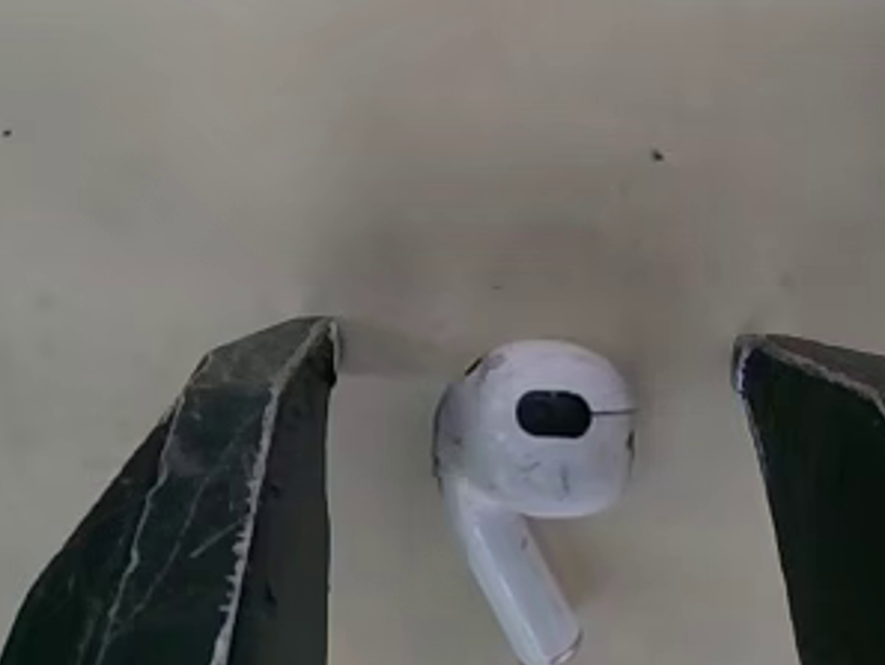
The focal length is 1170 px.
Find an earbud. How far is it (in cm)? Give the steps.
Position in the image: (537, 418)
Opposite edges: (445, 503), (612, 503)
Apparent size = 612 − 445 = 167 px
Real size ≈ 1.6 cm
Distance from the camera = focal length × real size / apparent size = 1170 × 1.6 / 167 = 11.2 cm
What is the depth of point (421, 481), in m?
0.11
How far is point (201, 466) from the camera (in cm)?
7.3
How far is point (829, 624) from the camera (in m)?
0.09
